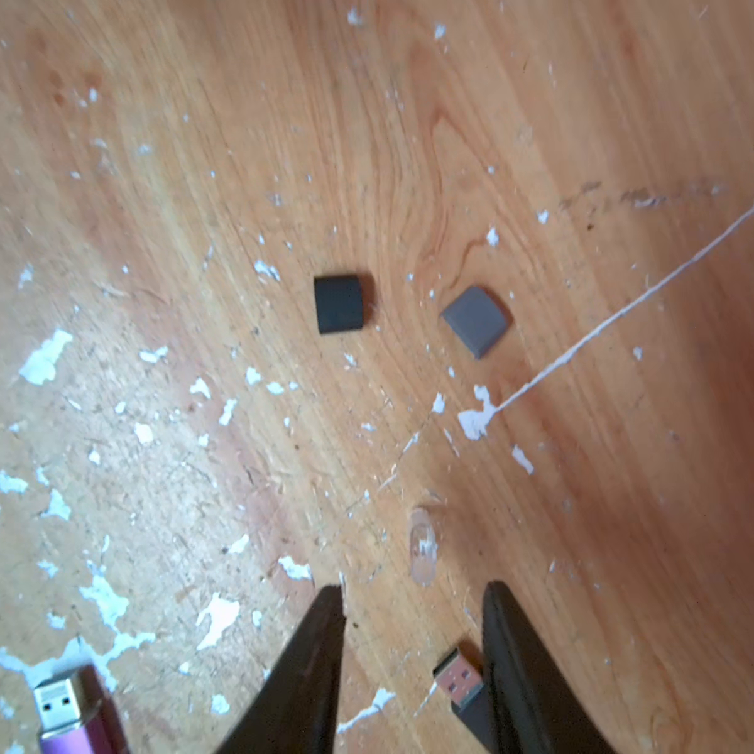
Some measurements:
- How far does the grey cap at (x=477, y=320) lie from the point of view of this shot? A rough figure will do. Write numbers in words.
- one hundred thirty-nine millimetres
- 33 millimetres wide hole, the little black cap at (x=340, y=303) pass or not
Reply YES or NO.
- YES
- Where along the depth axis is the dark grey plastic USB stick, counting from the camera? A rough figure will do. Write numbers in words.
- one hundred forty-three millimetres
